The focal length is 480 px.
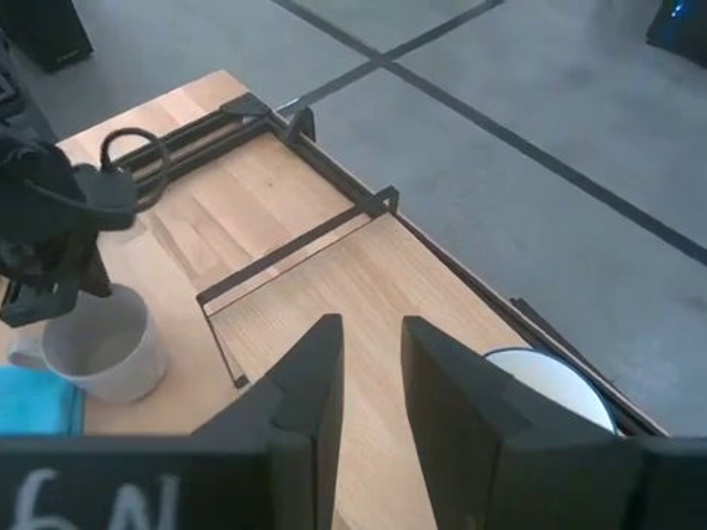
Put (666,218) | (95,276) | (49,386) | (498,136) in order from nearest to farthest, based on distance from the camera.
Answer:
(95,276), (49,386), (666,218), (498,136)

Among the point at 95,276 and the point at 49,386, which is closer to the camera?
the point at 95,276

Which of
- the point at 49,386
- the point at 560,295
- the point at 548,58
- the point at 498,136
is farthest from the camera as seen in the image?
the point at 548,58

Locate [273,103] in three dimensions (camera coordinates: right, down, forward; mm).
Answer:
(-366, -732, 2165)

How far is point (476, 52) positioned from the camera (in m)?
2.42

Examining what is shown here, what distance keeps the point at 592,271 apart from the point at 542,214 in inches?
10.98

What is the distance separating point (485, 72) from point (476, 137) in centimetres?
48.7

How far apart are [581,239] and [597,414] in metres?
1.61

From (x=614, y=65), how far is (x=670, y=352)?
1.54 meters

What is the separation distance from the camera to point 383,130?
2.06 meters

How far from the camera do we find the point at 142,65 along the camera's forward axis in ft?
7.71

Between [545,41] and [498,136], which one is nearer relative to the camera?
[498,136]

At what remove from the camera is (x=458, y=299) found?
0.41 meters

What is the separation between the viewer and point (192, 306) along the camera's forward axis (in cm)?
56.6

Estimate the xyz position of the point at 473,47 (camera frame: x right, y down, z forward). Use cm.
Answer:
(60.5, -109.9, 244.9)

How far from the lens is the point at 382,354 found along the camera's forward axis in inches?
14.97

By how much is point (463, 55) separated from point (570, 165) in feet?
2.83

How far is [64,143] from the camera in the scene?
2.375ft

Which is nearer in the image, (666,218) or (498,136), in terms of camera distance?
(666,218)

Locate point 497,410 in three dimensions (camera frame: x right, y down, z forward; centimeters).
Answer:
(1.9, 1.9, 6.4)

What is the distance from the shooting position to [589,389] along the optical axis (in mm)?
262

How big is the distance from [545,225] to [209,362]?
1509 mm

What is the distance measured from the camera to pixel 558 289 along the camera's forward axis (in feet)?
5.21
